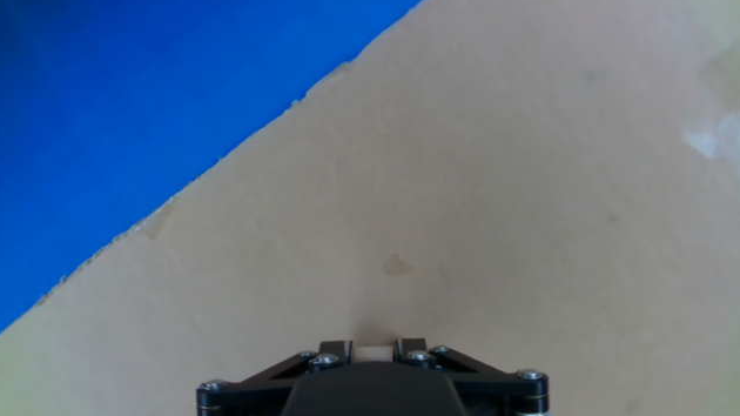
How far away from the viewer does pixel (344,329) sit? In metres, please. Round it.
0.28 metres

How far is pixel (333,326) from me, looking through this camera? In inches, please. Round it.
11 inches

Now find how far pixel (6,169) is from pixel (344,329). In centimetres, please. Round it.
22 centimetres

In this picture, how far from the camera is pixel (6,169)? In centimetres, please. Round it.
32 centimetres

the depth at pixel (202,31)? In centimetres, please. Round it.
30 centimetres

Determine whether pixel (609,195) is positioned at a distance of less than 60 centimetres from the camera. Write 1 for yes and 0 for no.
1

